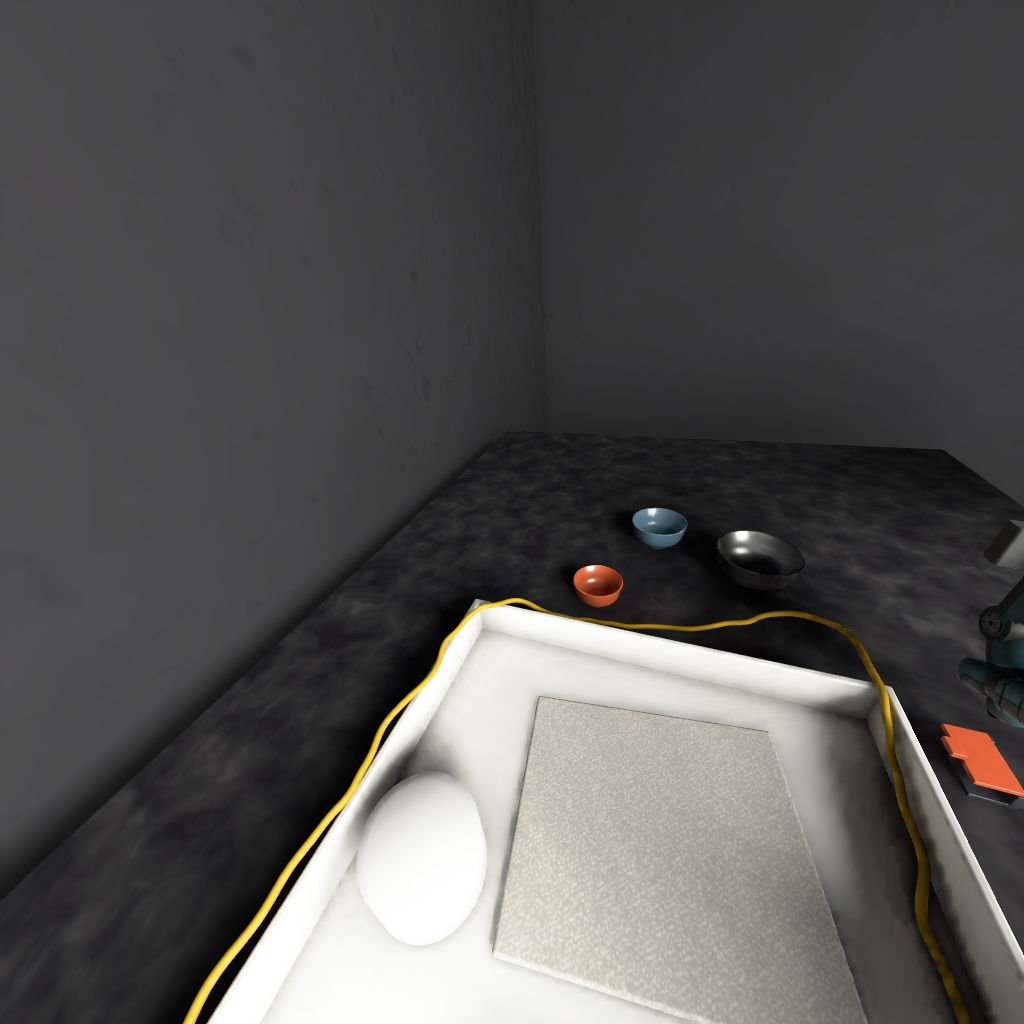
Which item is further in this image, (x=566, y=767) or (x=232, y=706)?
(x=232, y=706)

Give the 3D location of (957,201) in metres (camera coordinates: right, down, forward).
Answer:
(1.332, -0.928, 1.156)

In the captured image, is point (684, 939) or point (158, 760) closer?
point (684, 939)

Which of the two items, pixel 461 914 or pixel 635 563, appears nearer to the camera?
pixel 461 914

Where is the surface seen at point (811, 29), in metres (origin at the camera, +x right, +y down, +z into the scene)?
(0.848, -1.366, 1.095)

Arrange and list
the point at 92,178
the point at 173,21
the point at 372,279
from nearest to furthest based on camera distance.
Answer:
the point at 92,178
the point at 173,21
the point at 372,279

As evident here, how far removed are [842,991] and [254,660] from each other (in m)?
0.714

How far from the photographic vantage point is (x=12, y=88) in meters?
0.336

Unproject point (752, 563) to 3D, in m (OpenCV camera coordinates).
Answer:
(0.353, 0.076, 0.567)

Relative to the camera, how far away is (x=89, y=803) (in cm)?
44.0

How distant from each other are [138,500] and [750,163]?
6.069 feet

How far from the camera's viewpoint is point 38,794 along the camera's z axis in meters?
0.401

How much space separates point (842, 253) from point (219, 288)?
1782 millimetres

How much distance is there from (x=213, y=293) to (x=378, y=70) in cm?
58.2

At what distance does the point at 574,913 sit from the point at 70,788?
0.550m

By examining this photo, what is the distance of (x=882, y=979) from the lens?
23.7 cm

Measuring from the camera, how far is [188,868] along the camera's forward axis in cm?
31.8

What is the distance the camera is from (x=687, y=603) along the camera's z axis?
0.522 metres

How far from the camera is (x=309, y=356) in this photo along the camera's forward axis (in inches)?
25.20

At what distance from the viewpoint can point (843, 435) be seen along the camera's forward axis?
155.1 centimetres

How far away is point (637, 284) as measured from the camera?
1.542 metres

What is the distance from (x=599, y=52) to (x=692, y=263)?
0.715 metres

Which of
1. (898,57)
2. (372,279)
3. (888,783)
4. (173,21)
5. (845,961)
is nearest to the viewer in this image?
(845,961)
